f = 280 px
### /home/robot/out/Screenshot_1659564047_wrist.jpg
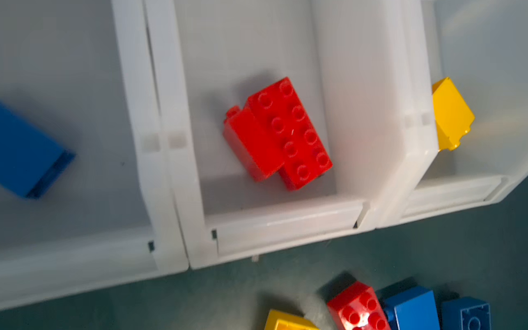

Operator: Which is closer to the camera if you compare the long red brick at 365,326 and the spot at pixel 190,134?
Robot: In this photo, of the long red brick at 365,326 and the spot at pixel 190,134, the one closer to the camera is the spot at pixel 190,134.
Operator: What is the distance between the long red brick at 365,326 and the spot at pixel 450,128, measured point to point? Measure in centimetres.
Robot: Between the long red brick at 365,326 and the spot at pixel 450,128, the distance is 15.0 centimetres.
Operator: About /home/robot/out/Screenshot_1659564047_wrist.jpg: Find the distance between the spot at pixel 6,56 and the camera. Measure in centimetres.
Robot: The spot at pixel 6,56 appears at a camera distance of 17.2 centimetres.
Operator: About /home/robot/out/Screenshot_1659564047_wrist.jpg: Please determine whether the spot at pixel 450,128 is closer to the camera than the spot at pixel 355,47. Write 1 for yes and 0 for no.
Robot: 0
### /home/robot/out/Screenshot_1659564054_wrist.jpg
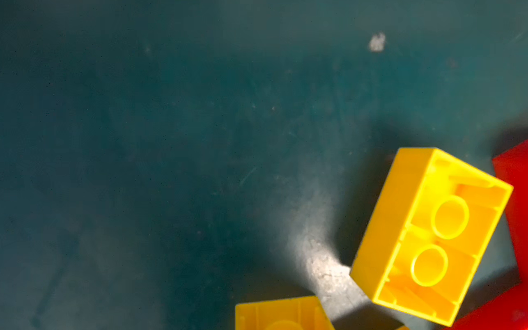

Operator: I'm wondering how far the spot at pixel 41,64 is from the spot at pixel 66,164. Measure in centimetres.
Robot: The spot at pixel 66,164 and the spot at pixel 41,64 sit about 2.8 centimetres from each other.
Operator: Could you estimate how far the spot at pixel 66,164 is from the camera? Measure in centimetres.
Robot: From where the picture was taken, the spot at pixel 66,164 is about 9.2 centimetres away.
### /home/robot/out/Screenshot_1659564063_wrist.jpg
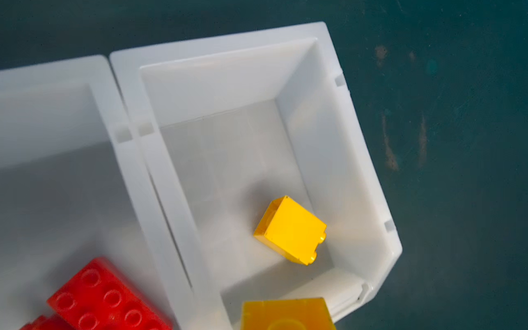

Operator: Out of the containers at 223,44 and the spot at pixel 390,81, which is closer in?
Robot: Looking at the containers at 223,44 and the spot at pixel 390,81, what sits nearer the lens is the containers at 223,44.
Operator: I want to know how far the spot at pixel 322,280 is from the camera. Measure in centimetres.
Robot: The camera sees the spot at pixel 322,280 at a depth of 21.4 centimetres.
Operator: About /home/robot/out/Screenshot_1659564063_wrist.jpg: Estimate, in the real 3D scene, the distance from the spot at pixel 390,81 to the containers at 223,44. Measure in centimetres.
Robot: As the crow flies, the spot at pixel 390,81 to the containers at 223,44 is 19.5 centimetres.
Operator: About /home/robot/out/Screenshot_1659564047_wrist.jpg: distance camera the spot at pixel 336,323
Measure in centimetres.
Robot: From where the picture was taken, the spot at pixel 336,323 is about 19.7 centimetres away.
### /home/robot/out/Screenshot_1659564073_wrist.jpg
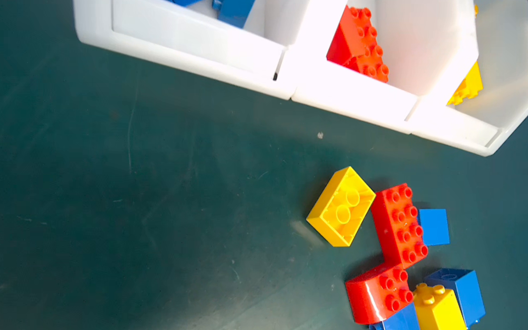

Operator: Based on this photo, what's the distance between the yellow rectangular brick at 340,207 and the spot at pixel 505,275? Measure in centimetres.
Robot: Going straight from the yellow rectangular brick at 340,207 to the spot at pixel 505,275 covers 25.7 centimetres.
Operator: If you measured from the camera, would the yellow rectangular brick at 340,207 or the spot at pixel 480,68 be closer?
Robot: Weighing the yellow rectangular brick at 340,207 against the spot at pixel 480,68 for camera distance, the nearer is the yellow rectangular brick at 340,207.
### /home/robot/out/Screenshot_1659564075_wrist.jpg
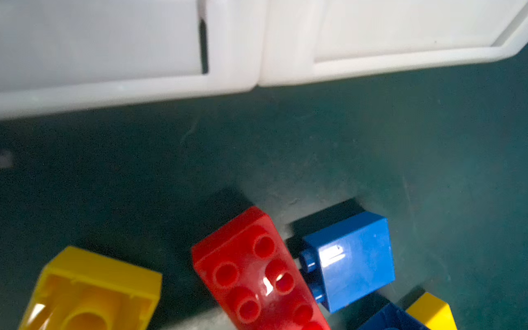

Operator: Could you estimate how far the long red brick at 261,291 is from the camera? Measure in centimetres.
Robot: From the viewpoint of this photo, the long red brick at 261,291 is 10.6 centimetres away.
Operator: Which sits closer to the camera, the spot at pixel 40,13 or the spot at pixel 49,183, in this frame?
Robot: Measured from the camera, the closer of the spot at pixel 40,13 and the spot at pixel 49,183 is the spot at pixel 40,13.
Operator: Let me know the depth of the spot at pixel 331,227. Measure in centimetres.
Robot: The distance from the camera to the spot at pixel 331,227 is 13.0 centimetres.
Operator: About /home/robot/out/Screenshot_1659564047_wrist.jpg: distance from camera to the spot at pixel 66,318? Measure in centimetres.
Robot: The range from the camera to the spot at pixel 66,318 is 16.5 centimetres.
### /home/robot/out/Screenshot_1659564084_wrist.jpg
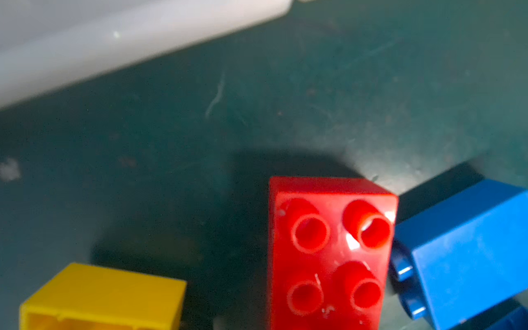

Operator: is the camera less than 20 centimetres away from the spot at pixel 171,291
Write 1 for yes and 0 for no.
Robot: 1
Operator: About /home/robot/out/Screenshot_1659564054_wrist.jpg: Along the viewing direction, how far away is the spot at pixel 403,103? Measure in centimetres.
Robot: Looking through the camera, the spot at pixel 403,103 is about 10.0 centimetres away.
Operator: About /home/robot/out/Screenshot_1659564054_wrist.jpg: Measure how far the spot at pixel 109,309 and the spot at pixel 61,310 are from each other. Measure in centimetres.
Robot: As the crow flies, the spot at pixel 109,309 to the spot at pixel 61,310 is 1.5 centimetres.
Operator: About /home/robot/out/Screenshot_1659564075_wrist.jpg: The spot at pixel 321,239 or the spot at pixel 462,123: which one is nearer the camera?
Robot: Comparing the spot at pixel 321,239 and the spot at pixel 462,123, the smaller distance from the camera belongs to the spot at pixel 321,239.
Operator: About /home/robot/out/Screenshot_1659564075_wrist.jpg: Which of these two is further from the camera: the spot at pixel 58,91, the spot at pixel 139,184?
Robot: Seen from the camera, of the spot at pixel 58,91 and the spot at pixel 139,184 the further one is the spot at pixel 139,184.
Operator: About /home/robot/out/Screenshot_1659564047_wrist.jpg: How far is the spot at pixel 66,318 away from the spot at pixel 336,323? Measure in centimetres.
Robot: The 3D distance between the spot at pixel 66,318 and the spot at pixel 336,323 comes to 17.5 centimetres.
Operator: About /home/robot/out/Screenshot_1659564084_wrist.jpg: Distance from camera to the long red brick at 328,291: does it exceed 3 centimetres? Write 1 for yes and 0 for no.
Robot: 1
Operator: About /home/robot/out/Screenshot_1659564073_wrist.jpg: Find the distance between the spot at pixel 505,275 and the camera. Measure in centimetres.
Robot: The estimated depth of the spot at pixel 505,275 from the camera is 28.6 centimetres.
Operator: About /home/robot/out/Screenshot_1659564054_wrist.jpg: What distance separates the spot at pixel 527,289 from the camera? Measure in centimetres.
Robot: Along the camera's viewing axis, the spot at pixel 527,289 is 10.8 centimetres out.
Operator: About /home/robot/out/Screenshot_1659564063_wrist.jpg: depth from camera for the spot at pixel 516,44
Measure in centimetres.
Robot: The scene depth at the spot at pixel 516,44 is 34.4 centimetres.
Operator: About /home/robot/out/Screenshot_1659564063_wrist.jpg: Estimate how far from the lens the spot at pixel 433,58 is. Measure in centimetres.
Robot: The z-distance from the camera to the spot at pixel 433,58 is 29.8 centimetres.
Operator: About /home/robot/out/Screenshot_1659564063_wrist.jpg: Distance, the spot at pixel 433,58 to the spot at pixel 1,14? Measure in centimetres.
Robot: In the real scene, the spot at pixel 433,58 and the spot at pixel 1,14 are separated by 36.7 centimetres, point to point.
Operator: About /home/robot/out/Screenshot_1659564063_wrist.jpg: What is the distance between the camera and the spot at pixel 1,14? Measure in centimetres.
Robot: The estimated depth of the spot at pixel 1,14 from the camera is 19.9 centimetres.
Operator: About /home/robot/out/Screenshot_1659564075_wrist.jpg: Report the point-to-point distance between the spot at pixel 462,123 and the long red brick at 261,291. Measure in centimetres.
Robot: Measured point to point, the spot at pixel 462,123 and the long red brick at 261,291 are 14.3 centimetres apart.
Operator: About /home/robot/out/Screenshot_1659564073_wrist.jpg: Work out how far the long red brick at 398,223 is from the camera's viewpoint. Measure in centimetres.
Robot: The scene depth at the long red brick at 398,223 is 21.9 centimetres.
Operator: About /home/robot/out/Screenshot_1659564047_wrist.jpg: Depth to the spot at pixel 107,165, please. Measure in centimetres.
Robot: The scene depth at the spot at pixel 107,165 is 17.7 centimetres.
